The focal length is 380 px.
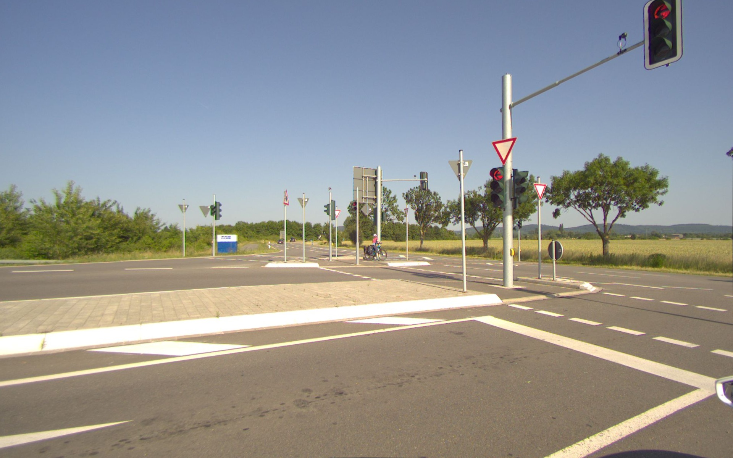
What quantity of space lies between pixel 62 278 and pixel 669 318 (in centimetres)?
1395

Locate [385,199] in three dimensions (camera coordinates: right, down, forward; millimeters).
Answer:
(3113, -5914, 70772)

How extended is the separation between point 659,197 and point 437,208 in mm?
28021

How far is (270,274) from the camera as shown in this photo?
41.8 feet

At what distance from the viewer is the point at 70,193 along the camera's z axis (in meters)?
27.6

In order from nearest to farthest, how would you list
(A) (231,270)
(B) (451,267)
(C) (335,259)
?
(A) (231,270) < (B) (451,267) < (C) (335,259)

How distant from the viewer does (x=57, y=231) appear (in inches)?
1077

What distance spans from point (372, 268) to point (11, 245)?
85.3 ft

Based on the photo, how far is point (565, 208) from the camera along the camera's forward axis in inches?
1464

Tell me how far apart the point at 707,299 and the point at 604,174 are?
25374 millimetres

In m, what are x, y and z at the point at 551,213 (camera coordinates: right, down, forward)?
(17.94, -1.72, 37.04)

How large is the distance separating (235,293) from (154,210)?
45.1 m

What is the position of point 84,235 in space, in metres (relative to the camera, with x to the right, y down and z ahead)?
(-22.66, 0.30, 29.86)

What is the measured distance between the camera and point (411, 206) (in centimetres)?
5769

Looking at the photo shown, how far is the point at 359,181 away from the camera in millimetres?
25084

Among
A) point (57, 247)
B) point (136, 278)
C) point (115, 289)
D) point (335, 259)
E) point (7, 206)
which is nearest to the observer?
point (115, 289)

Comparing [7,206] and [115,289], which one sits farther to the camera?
[7,206]

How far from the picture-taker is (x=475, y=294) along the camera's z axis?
833 cm

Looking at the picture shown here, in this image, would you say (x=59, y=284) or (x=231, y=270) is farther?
(x=231, y=270)

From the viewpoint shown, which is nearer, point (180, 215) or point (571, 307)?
point (571, 307)

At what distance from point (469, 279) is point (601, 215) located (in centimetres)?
2824

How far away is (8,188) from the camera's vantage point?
30.1 metres

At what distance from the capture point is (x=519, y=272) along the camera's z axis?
1497 cm
